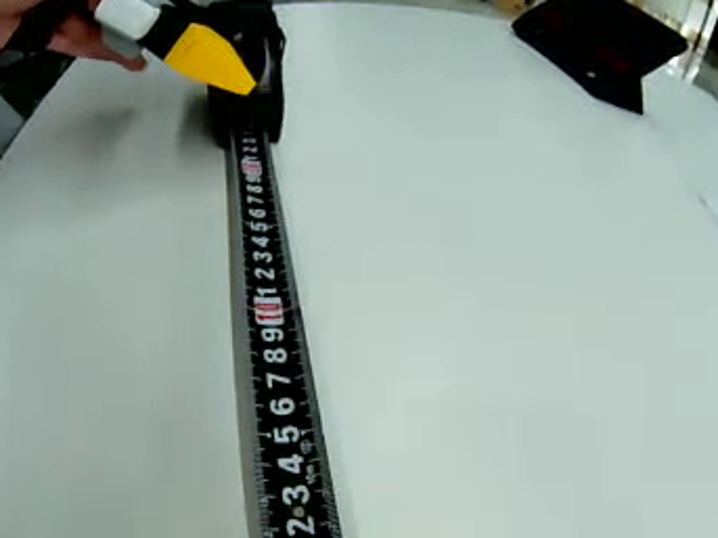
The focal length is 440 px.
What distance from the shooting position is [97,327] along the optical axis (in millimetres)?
166

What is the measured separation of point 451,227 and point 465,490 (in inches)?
5.24

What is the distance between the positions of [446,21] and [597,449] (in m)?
0.538

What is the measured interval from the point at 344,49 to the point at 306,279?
0.979ft

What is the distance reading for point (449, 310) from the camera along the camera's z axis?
0.626 ft

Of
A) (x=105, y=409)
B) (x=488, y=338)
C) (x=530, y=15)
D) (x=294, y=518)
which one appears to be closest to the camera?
(x=294, y=518)

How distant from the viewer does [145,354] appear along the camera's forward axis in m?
0.160

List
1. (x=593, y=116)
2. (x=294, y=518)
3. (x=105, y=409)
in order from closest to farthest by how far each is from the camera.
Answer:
1. (x=294, y=518)
2. (x=105, y=409)
3. (x=593, y=116)

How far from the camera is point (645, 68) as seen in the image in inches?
14.77

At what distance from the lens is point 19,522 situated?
0.106 m

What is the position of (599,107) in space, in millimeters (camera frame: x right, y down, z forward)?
(251, -177, 395)

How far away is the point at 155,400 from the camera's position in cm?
14.7

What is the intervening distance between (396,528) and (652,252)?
0.775ft

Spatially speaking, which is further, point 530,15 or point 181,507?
point 530,15

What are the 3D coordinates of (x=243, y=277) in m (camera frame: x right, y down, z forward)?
(-0.047, 0.003, 0.179)

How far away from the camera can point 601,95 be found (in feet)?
1.334

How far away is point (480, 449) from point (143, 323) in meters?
0.144

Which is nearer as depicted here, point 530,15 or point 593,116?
point 593,116

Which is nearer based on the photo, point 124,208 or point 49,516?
point 49,516

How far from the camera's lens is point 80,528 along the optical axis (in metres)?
0.110

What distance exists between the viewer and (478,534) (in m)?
0.128

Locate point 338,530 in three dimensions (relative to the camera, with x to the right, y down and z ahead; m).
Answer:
(-0.005, 0.072, 0.108)

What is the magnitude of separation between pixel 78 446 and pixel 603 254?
278mm
